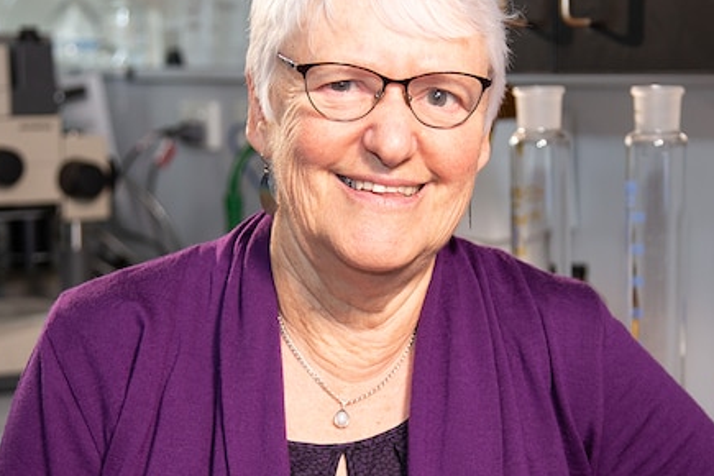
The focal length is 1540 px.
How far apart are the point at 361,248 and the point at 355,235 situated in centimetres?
1

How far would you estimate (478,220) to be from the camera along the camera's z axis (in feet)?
6.88

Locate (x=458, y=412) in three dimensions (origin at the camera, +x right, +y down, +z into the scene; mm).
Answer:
(94, 162, 1413)

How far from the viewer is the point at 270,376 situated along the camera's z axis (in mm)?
1410

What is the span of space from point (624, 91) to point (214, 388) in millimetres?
1088

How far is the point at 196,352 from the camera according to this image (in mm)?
1425

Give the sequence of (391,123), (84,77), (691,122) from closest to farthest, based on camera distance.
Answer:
1. (391,123)
2. (691,122)
3. (84,77)

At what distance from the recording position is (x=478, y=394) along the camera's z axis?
1421 mm

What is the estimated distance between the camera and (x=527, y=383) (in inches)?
56.6

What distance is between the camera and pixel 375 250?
137 cm

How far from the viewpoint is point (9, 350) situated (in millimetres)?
2419

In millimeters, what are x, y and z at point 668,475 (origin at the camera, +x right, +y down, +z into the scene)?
(289, 219, 1405)

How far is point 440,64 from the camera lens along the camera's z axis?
1.35m

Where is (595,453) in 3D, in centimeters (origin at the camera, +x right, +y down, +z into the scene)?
(22, 20, 142)

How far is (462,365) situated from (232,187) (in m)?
1.48

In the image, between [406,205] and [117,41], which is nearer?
[406,205]

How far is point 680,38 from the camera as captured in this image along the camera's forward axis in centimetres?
173

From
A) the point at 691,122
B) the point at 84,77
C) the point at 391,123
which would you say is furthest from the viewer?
the point at 84,77

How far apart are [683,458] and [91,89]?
209 cm

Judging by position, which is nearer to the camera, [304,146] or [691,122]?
[304,146]

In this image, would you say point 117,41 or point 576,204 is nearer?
point 576,204

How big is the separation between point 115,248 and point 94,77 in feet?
1.70

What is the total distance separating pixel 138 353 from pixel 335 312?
0.19 m
